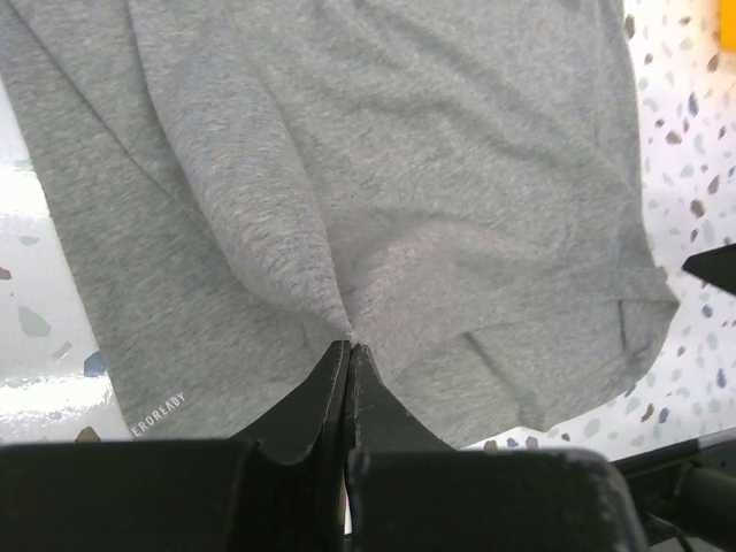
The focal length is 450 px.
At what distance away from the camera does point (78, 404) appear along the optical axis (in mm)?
245

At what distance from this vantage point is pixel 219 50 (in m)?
0.25

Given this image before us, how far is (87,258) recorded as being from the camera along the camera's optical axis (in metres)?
0.24

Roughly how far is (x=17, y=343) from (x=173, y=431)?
0.09 m

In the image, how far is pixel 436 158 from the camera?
321 mm

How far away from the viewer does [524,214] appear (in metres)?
0.35

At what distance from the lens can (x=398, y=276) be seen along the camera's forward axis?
29.4 centimetres

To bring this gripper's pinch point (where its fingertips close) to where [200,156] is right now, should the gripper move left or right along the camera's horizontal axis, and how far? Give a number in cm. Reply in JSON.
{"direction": "left", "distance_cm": 8.0}

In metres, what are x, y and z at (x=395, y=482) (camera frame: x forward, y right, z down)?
(0.032, 0.001, 0.014)

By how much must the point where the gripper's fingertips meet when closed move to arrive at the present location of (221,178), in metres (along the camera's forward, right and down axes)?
(0.069, -0.067, -0.074)

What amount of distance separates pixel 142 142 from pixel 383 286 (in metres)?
0.16

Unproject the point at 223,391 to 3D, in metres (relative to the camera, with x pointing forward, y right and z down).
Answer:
(0.273, -0.093, 0.068)

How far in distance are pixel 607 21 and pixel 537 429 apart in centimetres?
34.8

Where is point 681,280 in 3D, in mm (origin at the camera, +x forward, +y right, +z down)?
(428, 295, 0)

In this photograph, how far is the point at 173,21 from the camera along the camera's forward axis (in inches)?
10.09

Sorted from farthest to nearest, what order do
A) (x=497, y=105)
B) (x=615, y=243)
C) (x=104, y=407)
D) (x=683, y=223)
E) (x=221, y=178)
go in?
(x=683, y=223) → (x=615, y=243) → (x=497, y=105) → (x=104, y=407) → (x=221, y=178)

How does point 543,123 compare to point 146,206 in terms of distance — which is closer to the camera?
point 146,206

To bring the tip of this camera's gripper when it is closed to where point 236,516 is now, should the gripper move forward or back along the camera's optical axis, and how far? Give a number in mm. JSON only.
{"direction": "back", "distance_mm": 112}

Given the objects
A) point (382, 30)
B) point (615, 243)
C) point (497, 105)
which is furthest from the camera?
point (615, 243)

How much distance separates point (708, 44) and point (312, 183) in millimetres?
429

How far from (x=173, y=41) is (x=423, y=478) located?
0.966ft

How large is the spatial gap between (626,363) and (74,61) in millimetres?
462

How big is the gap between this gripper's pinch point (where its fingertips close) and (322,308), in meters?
0.03

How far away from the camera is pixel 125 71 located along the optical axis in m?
0.25

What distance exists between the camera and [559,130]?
359 millimetres

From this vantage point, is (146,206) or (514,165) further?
(514,165)

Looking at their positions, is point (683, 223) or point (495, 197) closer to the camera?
point (495, 197)
